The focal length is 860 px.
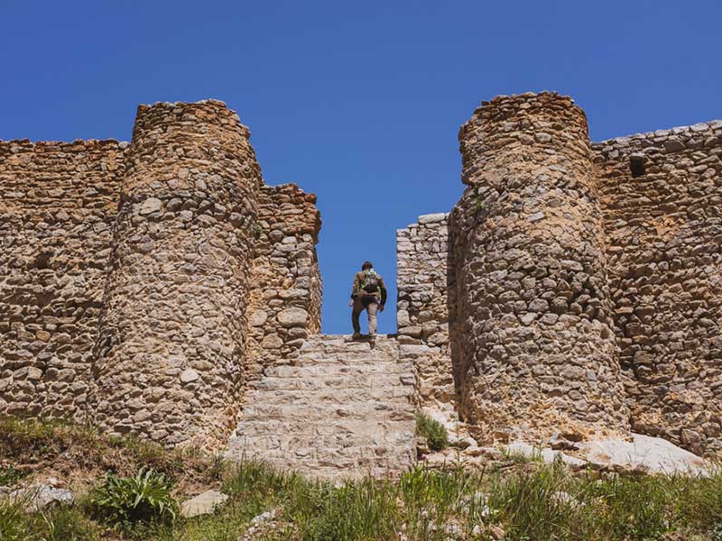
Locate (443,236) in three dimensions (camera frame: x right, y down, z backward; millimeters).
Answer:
(1473, -604, -15350)

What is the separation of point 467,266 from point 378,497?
599cm

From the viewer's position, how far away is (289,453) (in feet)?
38.5

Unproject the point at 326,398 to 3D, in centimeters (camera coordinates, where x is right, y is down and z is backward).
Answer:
(-52, 192, -1279)

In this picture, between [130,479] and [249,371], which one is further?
[249,371]

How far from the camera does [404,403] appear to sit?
12541 millimetres

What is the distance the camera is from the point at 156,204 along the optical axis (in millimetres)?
13886

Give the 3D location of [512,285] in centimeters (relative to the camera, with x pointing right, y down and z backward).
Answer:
(232, 23, -1320)

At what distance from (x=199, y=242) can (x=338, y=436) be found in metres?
3.97

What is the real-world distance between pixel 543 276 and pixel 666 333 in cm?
216

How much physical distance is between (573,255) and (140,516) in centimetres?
759

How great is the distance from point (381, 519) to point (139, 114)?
371 inches

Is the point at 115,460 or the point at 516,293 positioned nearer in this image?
the point at 115,460

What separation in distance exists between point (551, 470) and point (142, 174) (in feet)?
27.2

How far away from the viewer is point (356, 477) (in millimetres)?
10867

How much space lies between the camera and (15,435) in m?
10.6

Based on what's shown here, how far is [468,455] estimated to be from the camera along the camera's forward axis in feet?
38.2

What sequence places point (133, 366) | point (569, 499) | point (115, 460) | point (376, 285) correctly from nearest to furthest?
point (569, 499)
point (115, 460)
point (133, 366)
point (376, 285)

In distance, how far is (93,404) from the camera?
1266cm

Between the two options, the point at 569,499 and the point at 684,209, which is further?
the point at 684,209

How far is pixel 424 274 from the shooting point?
1500 centimetres

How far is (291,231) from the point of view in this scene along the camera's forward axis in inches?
590

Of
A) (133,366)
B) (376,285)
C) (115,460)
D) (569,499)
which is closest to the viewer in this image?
(569,499)
